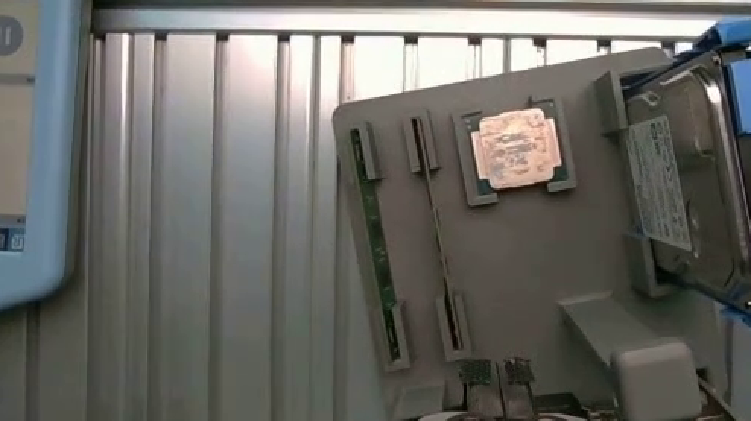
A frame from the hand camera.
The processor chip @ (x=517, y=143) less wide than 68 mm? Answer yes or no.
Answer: Yes
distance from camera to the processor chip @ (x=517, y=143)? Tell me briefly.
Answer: Approximately 348 mm.
